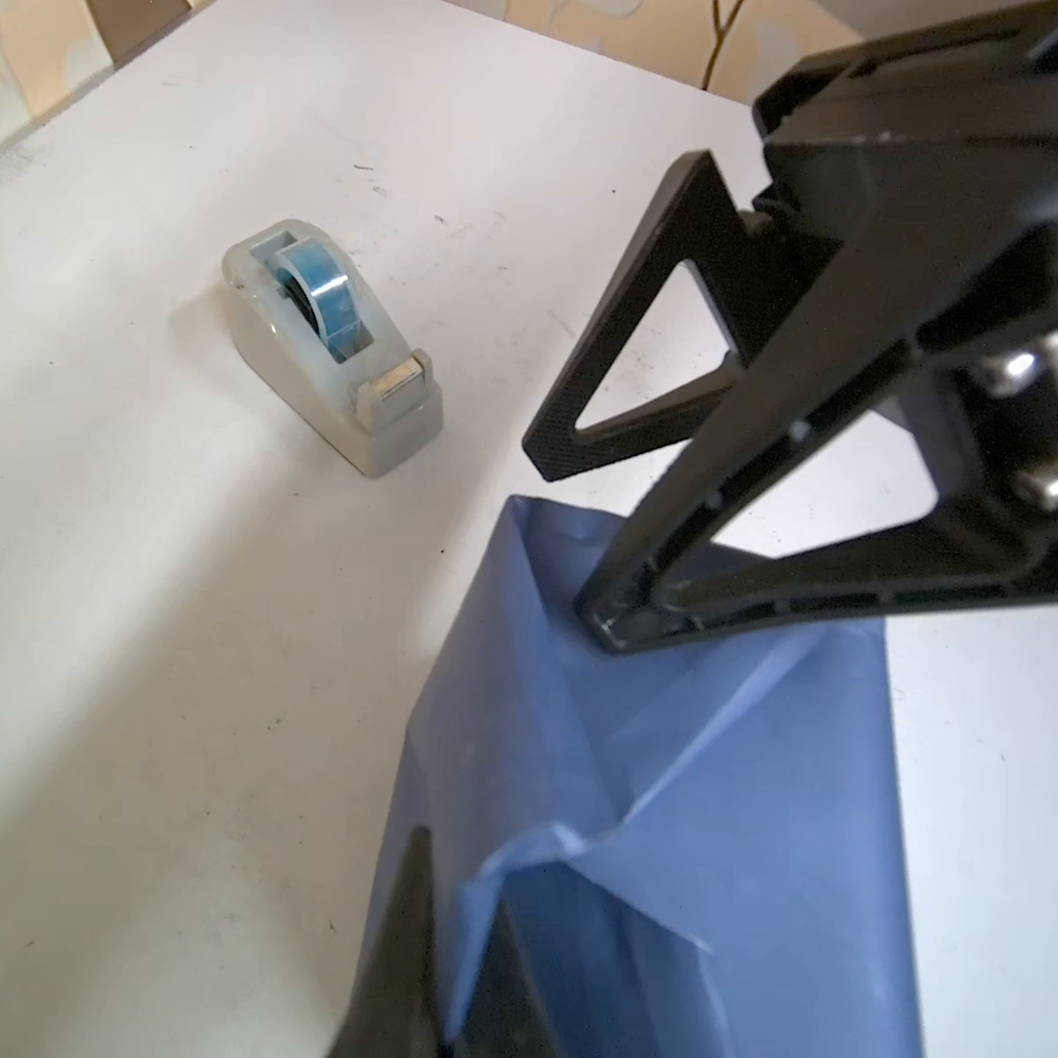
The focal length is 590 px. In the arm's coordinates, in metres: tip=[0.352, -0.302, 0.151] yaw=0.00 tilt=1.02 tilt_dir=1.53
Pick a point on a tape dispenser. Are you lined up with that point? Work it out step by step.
Tape dispenser: pixel (328, 348)
Where the gripper would land if lowered straight down: (423, 889)
Gap right in the picture ≈ -0.049 m
Gap up in the picture ≈ 0.199 m
Picture right, in the arm's axes = (cos(yaw), sin(yaw)) = (cos(0.00), sin(0.00)) = (1.000, 0.000)
Picture up, in the arm's axes = (-sin(yaw), cos(yaw)) = (0.000, 1.000)
Move = gap right * picture right + gap up * picture up = -0.049 * (1.000, 0.000) + 0.199 * (0.000, 1.000) = (-0.049, 0.199) m
Goal = tip + move = (0.352, -0.302) + (-0.049, 0.199) = (0.303, -0.103) m
Distance to move = sqrt((-0.049)^2 + 0.199^2) = 0.205 m
Lined up (within 0.02 m)? 0.205 >= 0.02, so no
